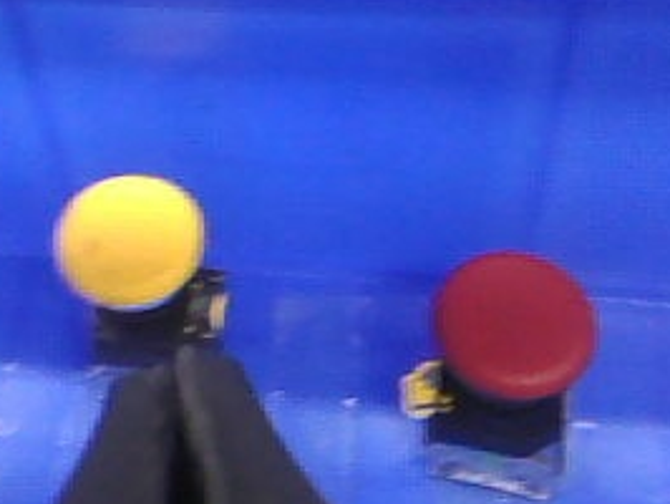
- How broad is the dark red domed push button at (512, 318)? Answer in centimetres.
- About 3.6 centimetres.
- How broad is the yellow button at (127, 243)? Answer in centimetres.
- About 3.7 centimetres.
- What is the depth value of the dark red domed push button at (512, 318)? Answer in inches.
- About 11.2 inches from the camera.
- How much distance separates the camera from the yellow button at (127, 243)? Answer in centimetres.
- I'd say 30.5 centimetres.
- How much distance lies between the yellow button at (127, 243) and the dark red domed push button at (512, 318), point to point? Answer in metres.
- Around 0.093 metres, point to point.
